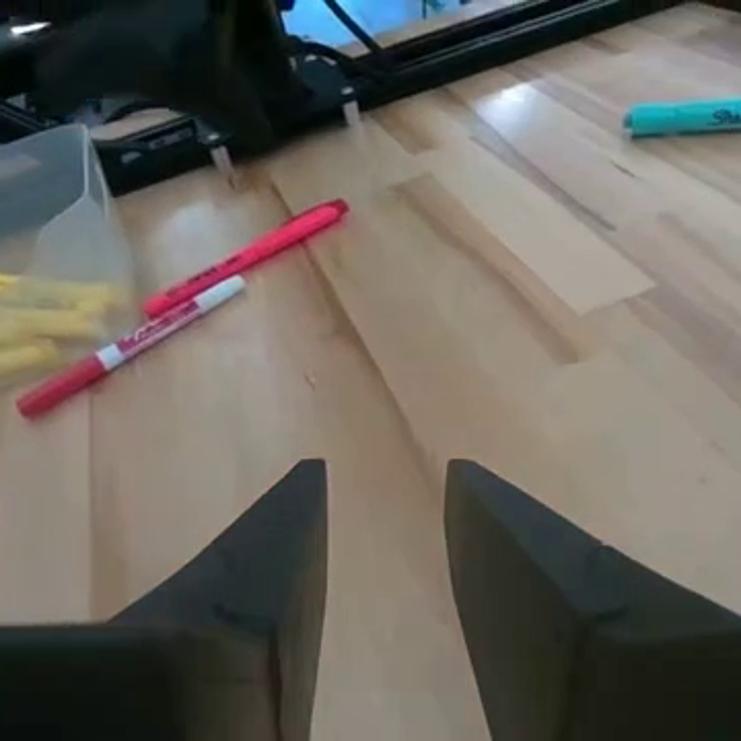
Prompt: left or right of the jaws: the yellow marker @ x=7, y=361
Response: left

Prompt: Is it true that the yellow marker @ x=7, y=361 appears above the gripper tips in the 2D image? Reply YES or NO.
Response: YES

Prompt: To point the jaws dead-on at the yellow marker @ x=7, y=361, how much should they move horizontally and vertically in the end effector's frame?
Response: left by 185 mm / down by 64 mm

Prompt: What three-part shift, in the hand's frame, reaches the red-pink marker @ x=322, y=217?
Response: left by 15 mm / up by 2 mm / forward by 321 mm

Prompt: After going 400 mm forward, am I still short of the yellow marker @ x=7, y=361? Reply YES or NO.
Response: NO

